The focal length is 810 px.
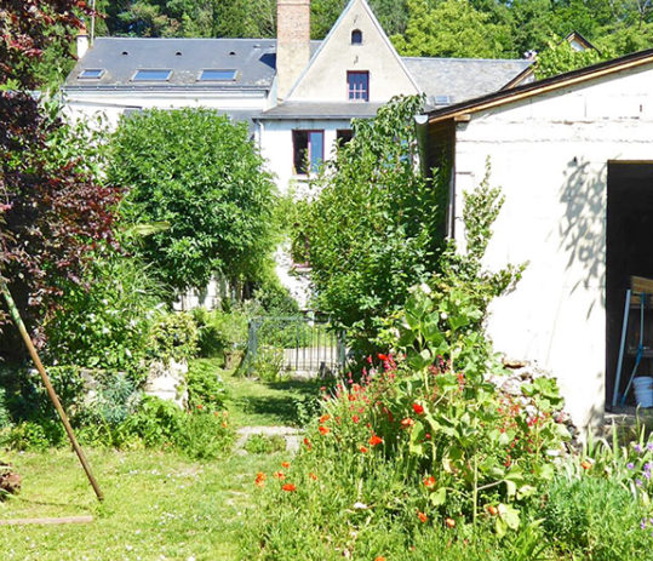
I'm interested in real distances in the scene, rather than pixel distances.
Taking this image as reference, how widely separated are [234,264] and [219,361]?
327 centimetres

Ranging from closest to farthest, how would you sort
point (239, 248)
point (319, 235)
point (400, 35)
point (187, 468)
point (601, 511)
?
point (601, 511)
point (187, 468)
point (319, 235)
point (239, 248)
point (400, 35)

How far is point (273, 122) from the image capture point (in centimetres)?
2943

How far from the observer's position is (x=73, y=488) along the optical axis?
26.4 feet

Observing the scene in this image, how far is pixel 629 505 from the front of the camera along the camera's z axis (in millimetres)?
5918

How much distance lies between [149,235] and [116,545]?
42.5ft

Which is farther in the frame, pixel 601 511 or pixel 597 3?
pixel 597 3

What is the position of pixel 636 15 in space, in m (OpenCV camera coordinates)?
(19.24, -16.46, 49.93)

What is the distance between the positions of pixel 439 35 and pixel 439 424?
148ft

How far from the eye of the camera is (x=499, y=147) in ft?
28.2

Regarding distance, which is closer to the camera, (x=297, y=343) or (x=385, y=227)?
(x=385, y=227)

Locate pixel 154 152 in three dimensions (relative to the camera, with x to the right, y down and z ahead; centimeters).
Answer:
(-398, -297, 1873)

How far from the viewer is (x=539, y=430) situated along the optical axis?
6225 millimetres

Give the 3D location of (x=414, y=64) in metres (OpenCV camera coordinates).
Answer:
(3.92, -9.55, 35.76)

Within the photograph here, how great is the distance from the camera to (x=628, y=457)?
7354 mm

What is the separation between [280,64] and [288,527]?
29.7 m

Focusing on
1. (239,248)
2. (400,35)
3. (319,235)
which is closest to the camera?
(319,235)

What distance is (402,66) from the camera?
32.2 m

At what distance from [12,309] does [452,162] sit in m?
4.88

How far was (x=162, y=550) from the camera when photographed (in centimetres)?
646

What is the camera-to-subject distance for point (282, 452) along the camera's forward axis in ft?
31.2

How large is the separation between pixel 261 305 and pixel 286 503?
17.2m

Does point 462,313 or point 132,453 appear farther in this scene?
point 132,453
